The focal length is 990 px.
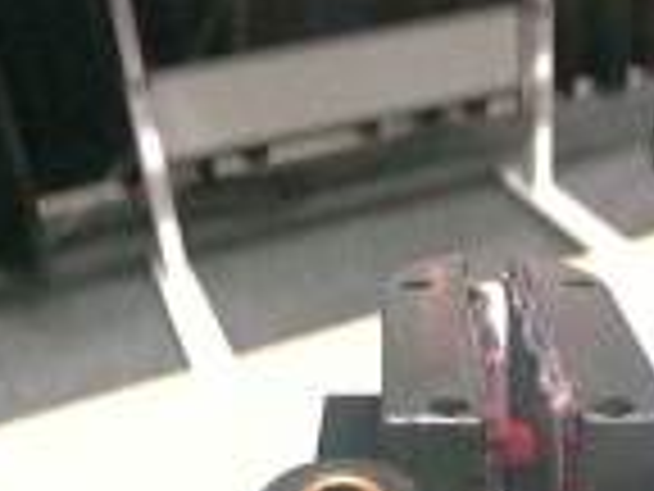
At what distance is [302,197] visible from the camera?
214.6 centimetres

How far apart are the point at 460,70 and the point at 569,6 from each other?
1.939 ft

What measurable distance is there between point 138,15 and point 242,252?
0.479 metres

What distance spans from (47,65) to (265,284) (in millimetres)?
637

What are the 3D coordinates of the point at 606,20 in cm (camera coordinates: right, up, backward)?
(65.4, 52.2, -229.3)

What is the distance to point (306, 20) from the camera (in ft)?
6.471

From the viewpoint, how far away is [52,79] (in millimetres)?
2032

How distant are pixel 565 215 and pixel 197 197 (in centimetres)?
79.8

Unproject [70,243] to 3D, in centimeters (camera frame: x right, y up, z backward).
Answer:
(-52.3, 0.2, -207.4)

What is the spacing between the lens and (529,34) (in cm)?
179.5

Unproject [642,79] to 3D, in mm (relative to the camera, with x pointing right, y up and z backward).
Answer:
(775, 404, -2393)

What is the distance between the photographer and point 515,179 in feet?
6.767

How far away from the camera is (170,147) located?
172.6 centimetres

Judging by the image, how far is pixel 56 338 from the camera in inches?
69.12

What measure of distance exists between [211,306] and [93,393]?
0.285 metres

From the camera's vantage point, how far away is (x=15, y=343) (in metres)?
1.751

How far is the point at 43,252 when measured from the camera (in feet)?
5.533
